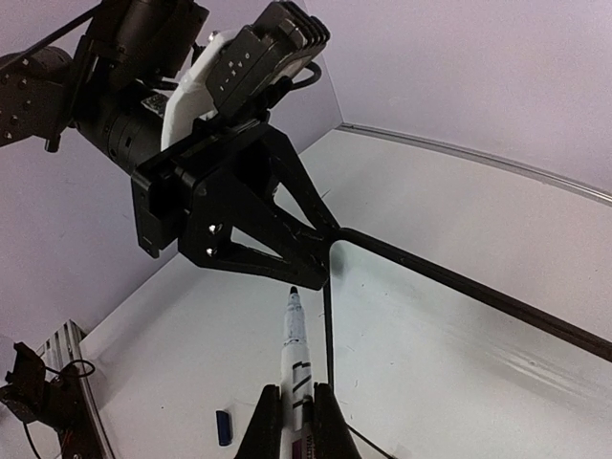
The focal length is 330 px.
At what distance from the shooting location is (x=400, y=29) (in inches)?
19.28

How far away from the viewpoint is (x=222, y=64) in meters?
0.118

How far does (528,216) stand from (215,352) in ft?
1.522

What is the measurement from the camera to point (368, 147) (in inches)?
24.81

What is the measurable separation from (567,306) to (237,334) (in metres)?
0.408

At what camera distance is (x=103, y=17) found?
151 mm

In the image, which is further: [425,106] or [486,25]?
[425,106]

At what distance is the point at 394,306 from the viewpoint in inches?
6.11

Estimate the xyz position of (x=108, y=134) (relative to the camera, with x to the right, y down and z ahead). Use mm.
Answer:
(-121, -61, 179)

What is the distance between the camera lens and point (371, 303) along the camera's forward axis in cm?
16.8

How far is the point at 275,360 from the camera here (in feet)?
1.209

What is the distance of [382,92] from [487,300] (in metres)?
0.608

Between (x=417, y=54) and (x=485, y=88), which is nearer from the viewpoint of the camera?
(x=485, y=88)

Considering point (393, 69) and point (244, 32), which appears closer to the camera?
point (244, 32)

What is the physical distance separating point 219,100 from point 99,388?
0.493m

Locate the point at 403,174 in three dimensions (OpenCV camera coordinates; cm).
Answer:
(17.7, -9.5, 53.6)

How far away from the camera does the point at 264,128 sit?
0.181 metres

